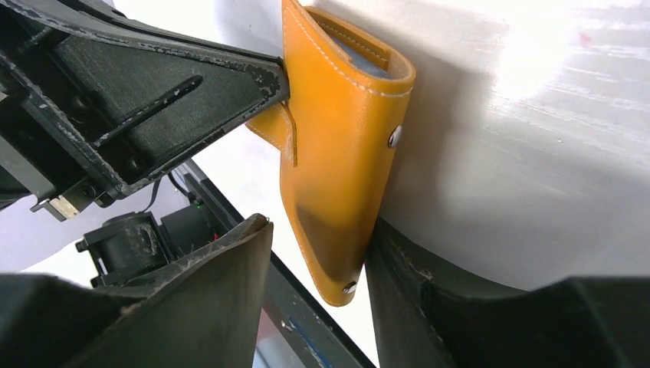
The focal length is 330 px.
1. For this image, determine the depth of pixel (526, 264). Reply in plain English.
Looking through the camera, pixel (526, 264) is about 96 millimeters away.
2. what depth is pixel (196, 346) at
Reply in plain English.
Pixel (196, 346) is at a depth of 65 millimeters.
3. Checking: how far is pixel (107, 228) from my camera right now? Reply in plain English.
Pixel (107, 228) appears at a camera distance of 379 millimeters.
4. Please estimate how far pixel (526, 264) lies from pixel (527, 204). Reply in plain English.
The 3D distance between pixel (526, 264) and pixel (527, 204) comes to 20 millimeters.
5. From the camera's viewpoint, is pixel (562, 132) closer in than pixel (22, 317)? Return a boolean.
False
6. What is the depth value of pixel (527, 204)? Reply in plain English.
The distance between the camera and pixel (527, 204) comes out to 88 millimeters.
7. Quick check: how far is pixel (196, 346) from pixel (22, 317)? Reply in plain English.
Going straight from pixel (196, 346) to pixel (22, 317) covers 39 millimeters.
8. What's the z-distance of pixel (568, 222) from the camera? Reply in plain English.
Relative to the camera, pixel (568, 222) sits at a depth of 82 millimeters.
